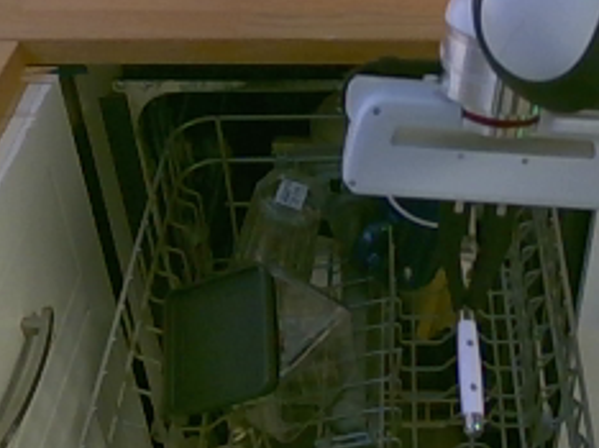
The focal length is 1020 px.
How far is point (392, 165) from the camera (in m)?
0.695
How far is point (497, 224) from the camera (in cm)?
72.7
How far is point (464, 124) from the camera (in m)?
0.682
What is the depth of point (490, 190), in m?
0.707
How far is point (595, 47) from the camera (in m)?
0.501
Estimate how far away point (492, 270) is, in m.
0.744
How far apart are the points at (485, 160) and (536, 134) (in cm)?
3.9
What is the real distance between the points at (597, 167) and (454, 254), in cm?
12.1
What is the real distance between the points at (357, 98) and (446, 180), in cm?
8.4
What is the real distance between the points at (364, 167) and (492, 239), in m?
0.112
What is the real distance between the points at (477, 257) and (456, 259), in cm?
1.6
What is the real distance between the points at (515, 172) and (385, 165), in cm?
9.1
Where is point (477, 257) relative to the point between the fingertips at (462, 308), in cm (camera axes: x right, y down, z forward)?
0.9, -4.2, -2.6
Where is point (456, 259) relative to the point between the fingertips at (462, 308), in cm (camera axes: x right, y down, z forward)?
-0.6, -4.0, -3.2
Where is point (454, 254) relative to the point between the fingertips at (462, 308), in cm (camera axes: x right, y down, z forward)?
-0.8, -4.4, -3.4
